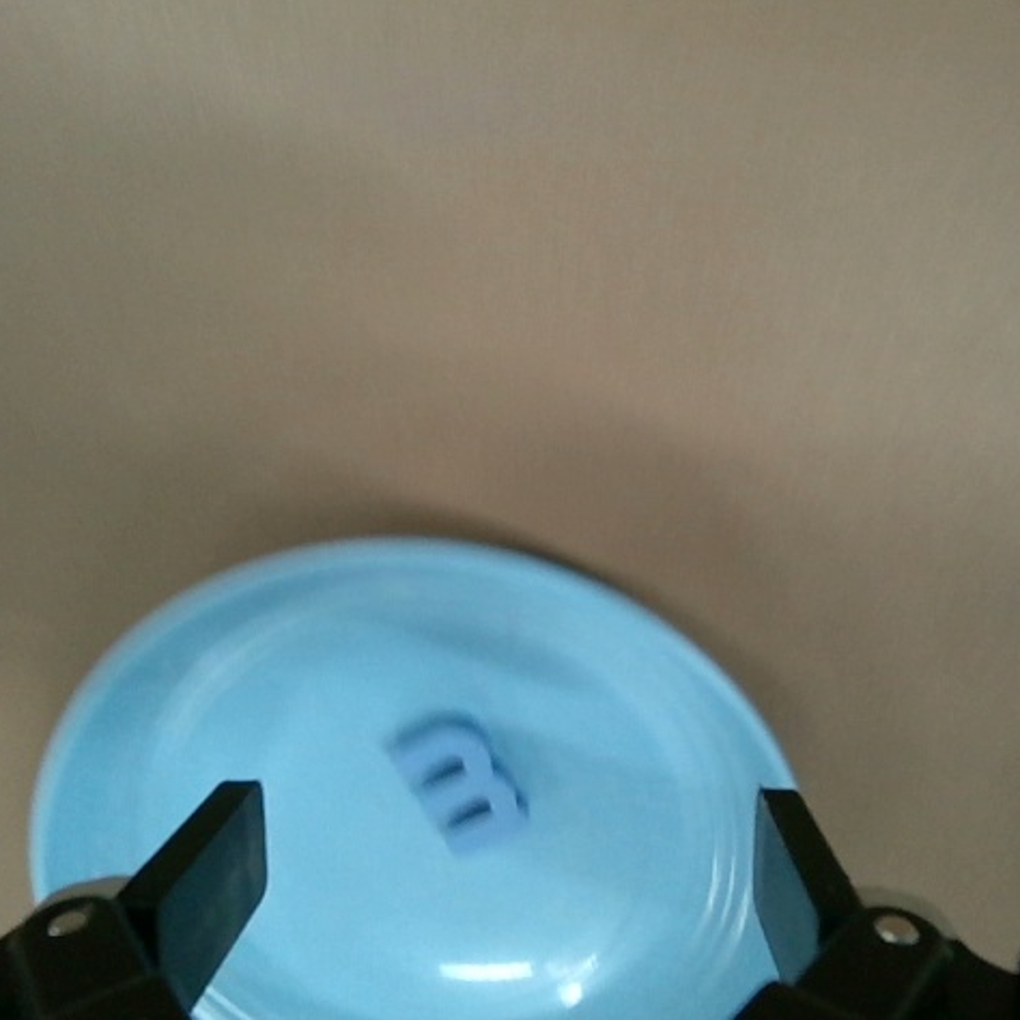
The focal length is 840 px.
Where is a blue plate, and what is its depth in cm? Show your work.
Pixel: (511, 773)
Opposite edges: (41, 780), (790, 780)
Span in pixels = 790 - 41 = 749 px
True span ≈ 17.7 cm
Distance = focal length · true span / span in pixels = 840 · 17.7 / 749 = 19.9 cm
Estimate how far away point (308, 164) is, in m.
0.180
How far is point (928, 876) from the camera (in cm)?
23.1
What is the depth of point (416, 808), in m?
0.220
